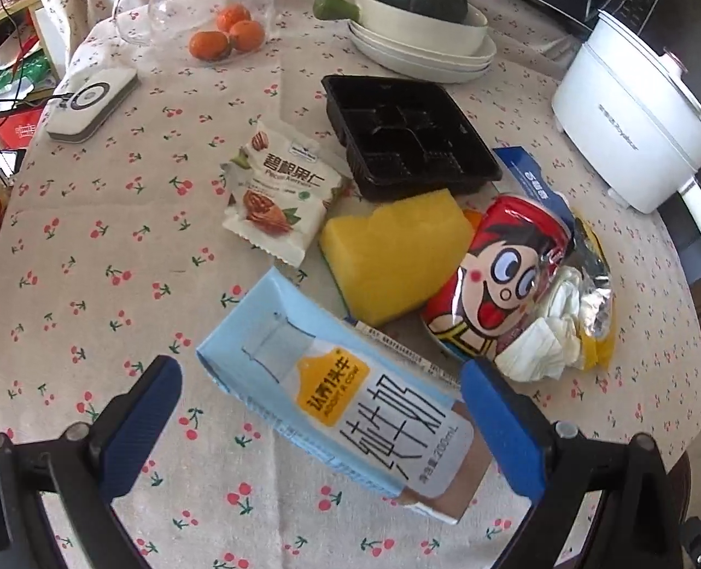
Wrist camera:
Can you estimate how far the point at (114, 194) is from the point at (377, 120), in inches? 7.9 inches or so.
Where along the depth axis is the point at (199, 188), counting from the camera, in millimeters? Around 198 millimeters.
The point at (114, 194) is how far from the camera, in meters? That's 0.182 meters.
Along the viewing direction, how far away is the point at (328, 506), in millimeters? 143 millimeters.
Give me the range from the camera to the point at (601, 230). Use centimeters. Depth: 27.0 centimeters.
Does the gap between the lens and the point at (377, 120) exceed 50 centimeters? No.
